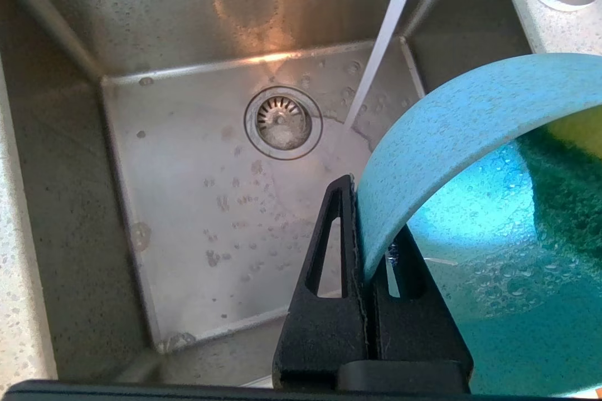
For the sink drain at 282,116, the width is 4.4 in.
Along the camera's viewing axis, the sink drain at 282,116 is 20.9 in out.
